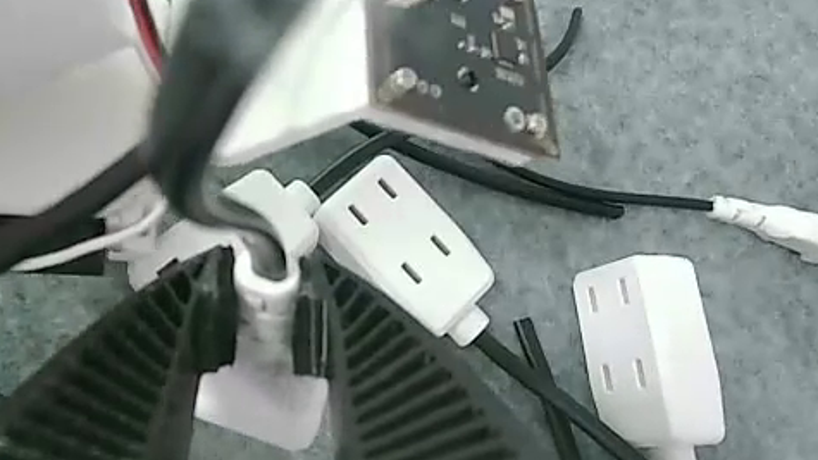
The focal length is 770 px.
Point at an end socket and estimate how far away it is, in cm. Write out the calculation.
Pixel: (639, 357)
Edges: (589, 384), (713, 354)
Span in pixels = √((713 − 589)² + (384 − 354)²) = 128 px
True span ≈ 3.4 cm
Depth = focal length × true span / span in pixels = 770 × 3.4 / 128 = 20.5 cm
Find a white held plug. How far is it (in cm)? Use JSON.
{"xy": [266, 304], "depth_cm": 12.2}
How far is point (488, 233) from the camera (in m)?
0.24
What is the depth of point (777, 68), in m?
0.28
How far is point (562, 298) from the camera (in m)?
0.24
